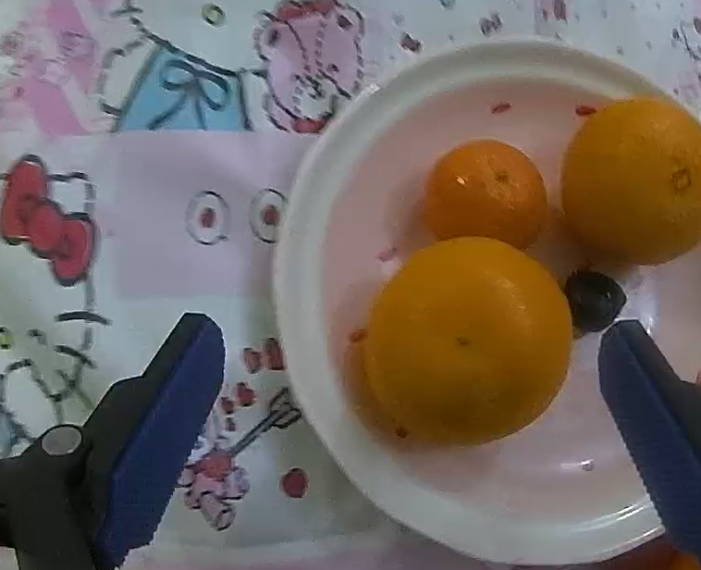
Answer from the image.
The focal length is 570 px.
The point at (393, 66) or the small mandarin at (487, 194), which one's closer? small mandarin at (487, 194)
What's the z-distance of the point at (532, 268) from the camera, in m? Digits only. 0.162
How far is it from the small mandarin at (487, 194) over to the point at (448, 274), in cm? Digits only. 3.9
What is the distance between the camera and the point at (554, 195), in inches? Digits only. 8.5
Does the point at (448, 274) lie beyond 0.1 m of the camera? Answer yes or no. yes
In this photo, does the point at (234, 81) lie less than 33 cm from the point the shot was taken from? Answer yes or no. yes
